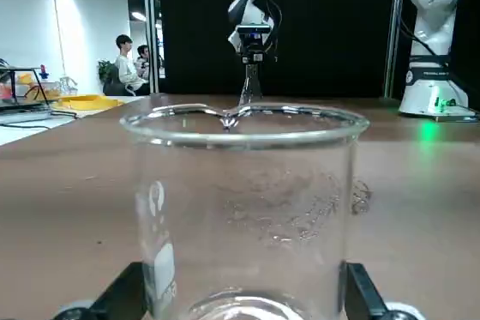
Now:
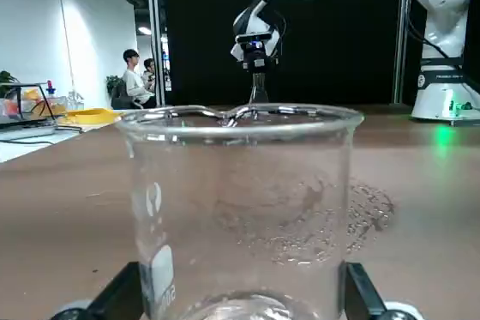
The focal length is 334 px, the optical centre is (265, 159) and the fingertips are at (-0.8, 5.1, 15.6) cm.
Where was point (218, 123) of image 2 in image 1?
[220, 122]
